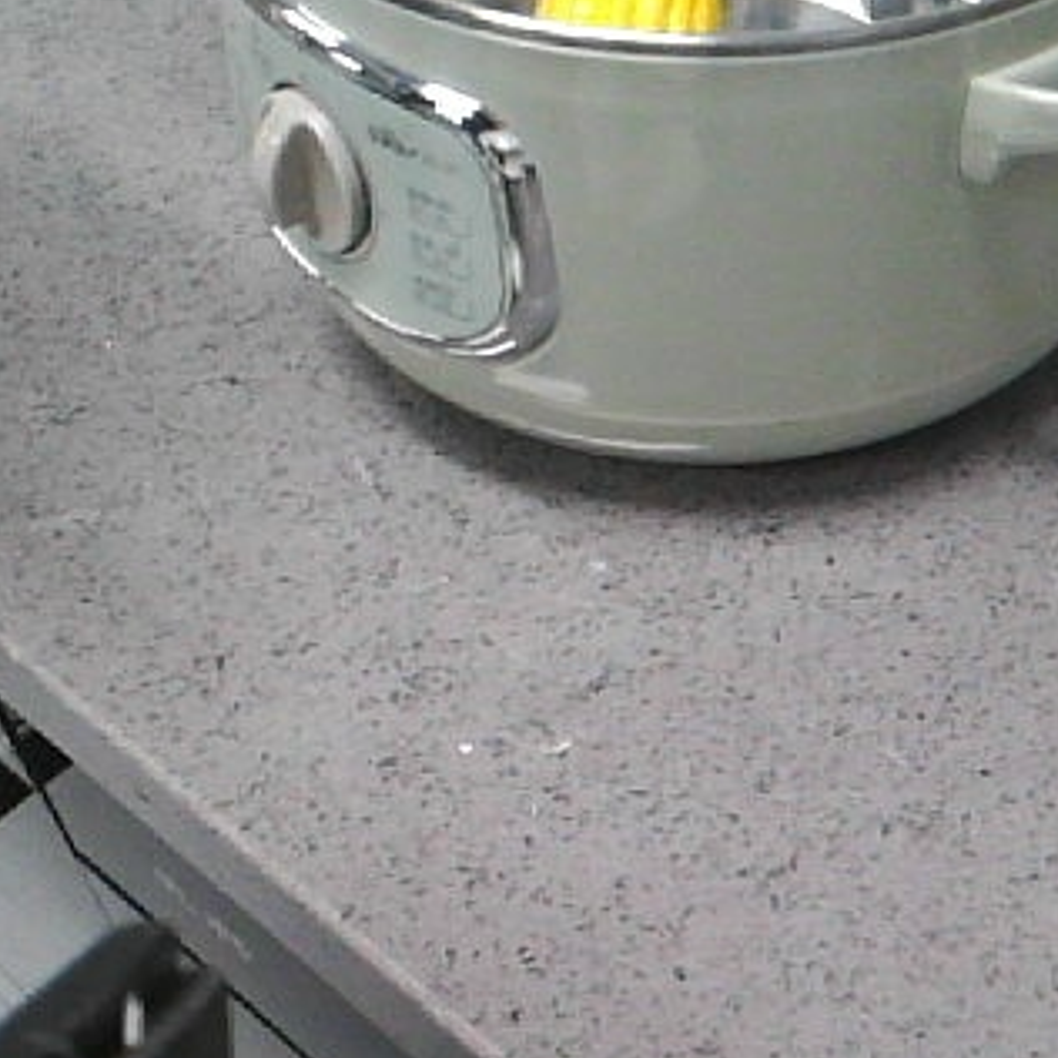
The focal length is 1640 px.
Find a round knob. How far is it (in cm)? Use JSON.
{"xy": [309, 179], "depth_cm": 38.0}
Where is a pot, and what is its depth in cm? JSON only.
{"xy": [801, 229], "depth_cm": 35.7}
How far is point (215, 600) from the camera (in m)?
0.410
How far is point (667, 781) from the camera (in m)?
0.372
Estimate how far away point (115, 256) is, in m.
0.501
